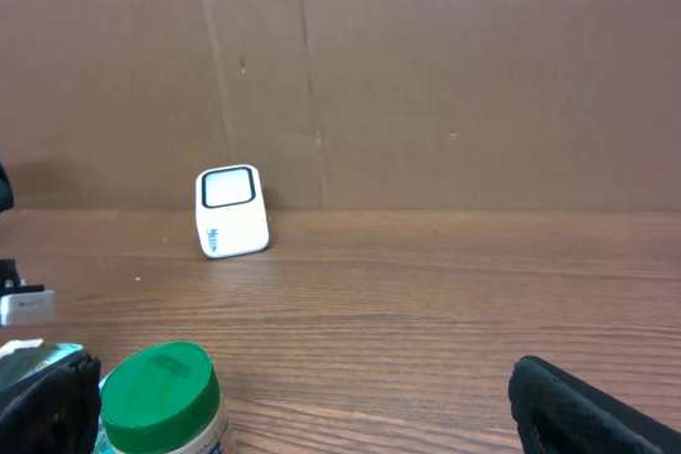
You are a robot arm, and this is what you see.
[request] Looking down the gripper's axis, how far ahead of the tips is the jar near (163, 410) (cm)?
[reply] roughly 8.6 cm
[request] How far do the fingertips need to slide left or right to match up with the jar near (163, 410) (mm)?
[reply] 83 mm left
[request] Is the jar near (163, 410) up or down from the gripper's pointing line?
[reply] down
